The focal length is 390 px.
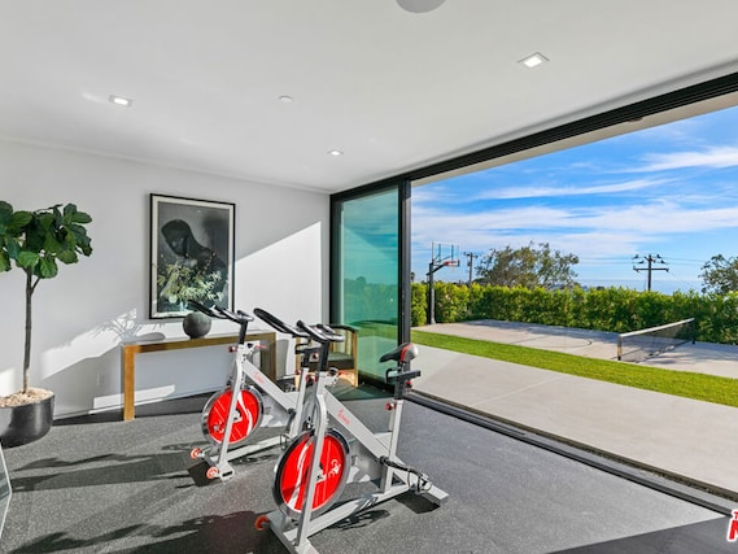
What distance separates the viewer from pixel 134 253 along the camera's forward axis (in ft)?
13.8

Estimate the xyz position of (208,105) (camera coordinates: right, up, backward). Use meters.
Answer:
(-1.19, 1.26, -2.87)

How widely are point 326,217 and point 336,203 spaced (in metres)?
0.26

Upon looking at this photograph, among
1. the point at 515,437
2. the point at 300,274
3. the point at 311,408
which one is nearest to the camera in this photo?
the point at 311,408

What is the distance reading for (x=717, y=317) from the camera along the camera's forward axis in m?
2.71

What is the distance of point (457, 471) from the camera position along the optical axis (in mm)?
2762

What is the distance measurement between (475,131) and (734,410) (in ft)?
10.1

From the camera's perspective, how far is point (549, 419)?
366cm

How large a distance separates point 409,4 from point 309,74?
34.3 inches

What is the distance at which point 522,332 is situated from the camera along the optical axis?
14.6ft

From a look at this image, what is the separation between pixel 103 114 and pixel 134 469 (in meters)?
2.68

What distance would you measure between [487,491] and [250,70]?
3.05m

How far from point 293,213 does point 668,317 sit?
14.1 ft

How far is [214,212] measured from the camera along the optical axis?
465 centimetres

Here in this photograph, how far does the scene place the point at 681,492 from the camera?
245 cm

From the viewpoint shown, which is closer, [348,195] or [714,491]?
[714,491]

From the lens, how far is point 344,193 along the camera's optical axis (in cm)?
548

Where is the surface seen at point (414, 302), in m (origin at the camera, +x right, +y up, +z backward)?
(0.59, -0.33, -4.95)

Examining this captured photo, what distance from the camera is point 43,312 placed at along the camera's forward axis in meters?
3.72

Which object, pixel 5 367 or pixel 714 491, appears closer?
pixel 714 491

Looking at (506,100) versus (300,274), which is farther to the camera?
(300,274)

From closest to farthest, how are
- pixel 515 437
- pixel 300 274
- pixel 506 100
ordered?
1. pixel 506 100
2. pixel 515 437
3. pixel 300 274

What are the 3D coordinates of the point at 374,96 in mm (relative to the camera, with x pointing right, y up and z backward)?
(38, 1262, -2707)
